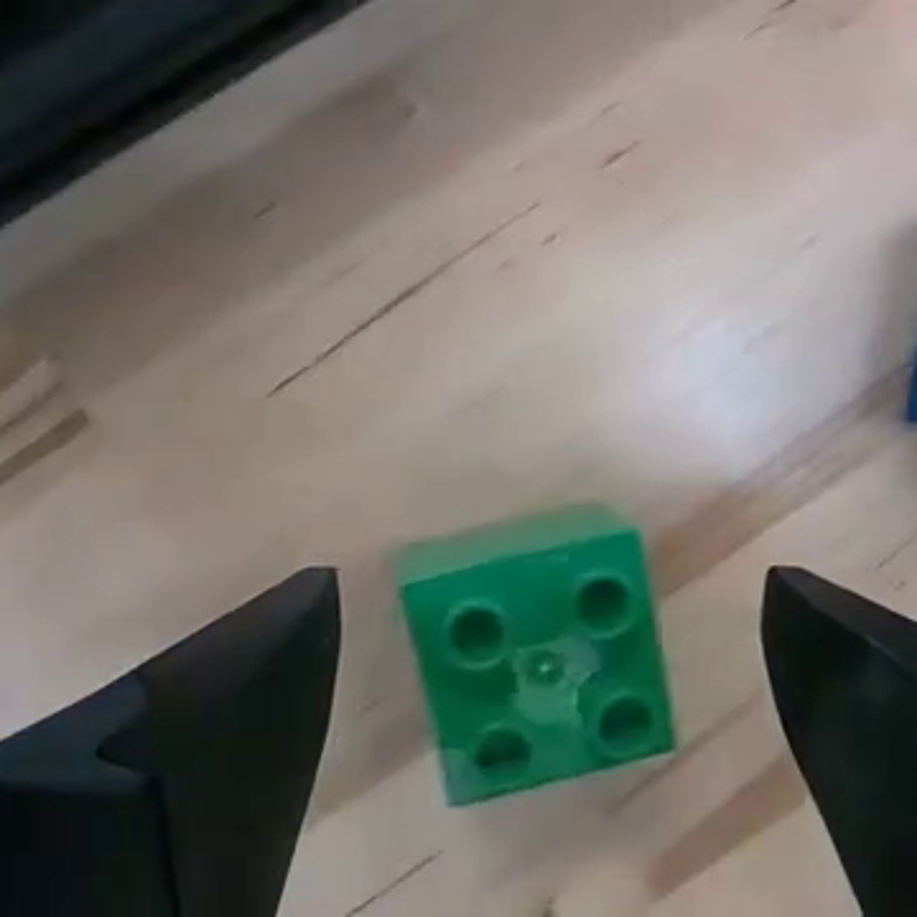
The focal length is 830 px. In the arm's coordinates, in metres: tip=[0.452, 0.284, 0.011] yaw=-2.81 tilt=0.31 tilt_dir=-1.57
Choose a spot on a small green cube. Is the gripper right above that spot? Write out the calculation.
Small green cube: pixel (533, 648)
Where the gripper would land: (560, 610)
Offset right in the image ≈ -0.004 m
Offset up in the image ≈ -0.004 m
Image right, in the arm's axes = (cos(yaw), sin(yaw)) = (cos(-2.81), sin(-2.81)) = (-0.946, -0.326)
Image up, in the arm's axes = (-sin(yaw), cos(yaw)) = (0.326, -0.946)
Move = offset right · image right + offset up · image up = -0.004 · (-0.946, -0.326) + (-0.004) · (0.326, -0.946) = (0.002, 0.005) m
New position = tip + move = (0.452, 0.284) + (0.002, 0.005) = (0.454, 0.289) m
Distance to move = √(0.002² + 0.005²) = 0.005 m
Lined up (within 0.02 m)? 0.005 < 0.02, so yes
